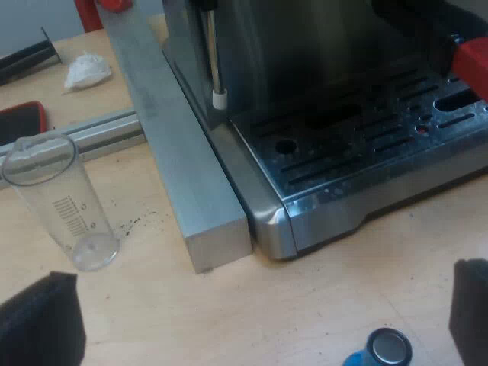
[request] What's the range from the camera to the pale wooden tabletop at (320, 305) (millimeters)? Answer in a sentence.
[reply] In this image, the depth of the pale wooden tabletop at (320, 305) is roughly 355 mm.
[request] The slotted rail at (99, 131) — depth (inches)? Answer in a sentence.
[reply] The depth of the slotted rail at (99, 131) is 18.7 in.
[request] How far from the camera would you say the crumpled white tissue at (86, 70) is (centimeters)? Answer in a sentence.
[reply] The range from the camera to the crumpled white tissue at (86, 70) is 56.0 cm.
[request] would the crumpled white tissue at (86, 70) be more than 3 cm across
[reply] yes
